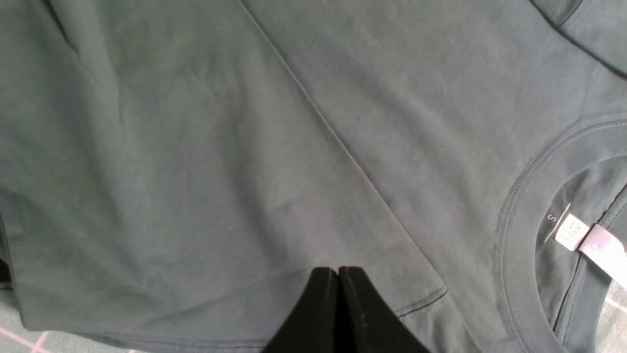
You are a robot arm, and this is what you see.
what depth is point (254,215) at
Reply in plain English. Point (254,215) has a depth from the camera of 10.5in.
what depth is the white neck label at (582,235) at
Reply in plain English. The white neck label at (582,235) has a depth from the camera of 11.6in.
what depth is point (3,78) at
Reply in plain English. Point (3,78) has a depth from the camera of 9.7in.
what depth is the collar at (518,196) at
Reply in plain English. The collar at (518,196) has a depth from the camera of 11.4in.
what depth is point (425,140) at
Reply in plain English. Point (425,140) has a depth from the camera of 11.0in.
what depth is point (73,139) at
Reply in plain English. Point (73,139) has a depth from the camera of 9.8in.
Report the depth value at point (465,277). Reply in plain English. From the lens, point (465,277) is about 11.3in away.
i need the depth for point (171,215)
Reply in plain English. Judging by eye, point (171,215) is 10.2in from the camera.
